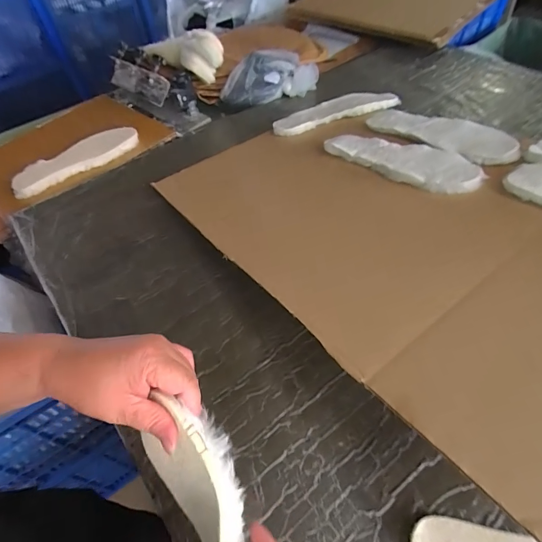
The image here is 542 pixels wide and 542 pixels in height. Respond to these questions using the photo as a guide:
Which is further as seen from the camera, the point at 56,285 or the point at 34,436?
the point at 34,436

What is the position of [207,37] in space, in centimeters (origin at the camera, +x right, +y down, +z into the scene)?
(-14.1, -51.9, 77.9)

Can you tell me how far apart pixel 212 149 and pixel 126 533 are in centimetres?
76.5

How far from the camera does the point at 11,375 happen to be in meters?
0.272

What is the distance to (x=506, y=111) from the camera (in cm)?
80.8

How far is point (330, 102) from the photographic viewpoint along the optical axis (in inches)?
31.54

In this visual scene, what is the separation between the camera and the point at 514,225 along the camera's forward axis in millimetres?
457

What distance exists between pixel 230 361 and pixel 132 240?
30.1cm

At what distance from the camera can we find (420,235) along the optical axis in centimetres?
52.0

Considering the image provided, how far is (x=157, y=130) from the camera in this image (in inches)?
33.86

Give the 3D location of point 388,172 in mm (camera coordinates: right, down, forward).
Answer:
(191, -161, 571)

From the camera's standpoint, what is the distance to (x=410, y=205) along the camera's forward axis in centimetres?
54.3

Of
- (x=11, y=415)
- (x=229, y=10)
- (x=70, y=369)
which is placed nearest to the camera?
(x=70, y=369)

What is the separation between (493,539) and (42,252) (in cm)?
73.4

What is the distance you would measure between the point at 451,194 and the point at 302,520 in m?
0.462

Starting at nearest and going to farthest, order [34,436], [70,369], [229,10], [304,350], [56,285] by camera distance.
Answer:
[70,369] < [304,350] < [56,285] < [34,436] < [229,10]

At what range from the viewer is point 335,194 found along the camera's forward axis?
63.2 centimetres

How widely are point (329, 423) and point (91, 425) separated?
62.5cm

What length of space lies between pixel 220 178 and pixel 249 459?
0.511m

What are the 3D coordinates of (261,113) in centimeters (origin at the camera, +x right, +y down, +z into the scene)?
(-2.5, -39.1, 87.2)

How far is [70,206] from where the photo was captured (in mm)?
697

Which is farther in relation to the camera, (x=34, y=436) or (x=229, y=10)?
(x=229, y=10)
